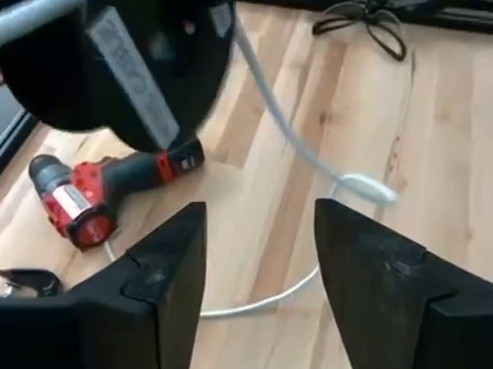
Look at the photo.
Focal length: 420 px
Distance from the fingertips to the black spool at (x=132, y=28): 58 mm.
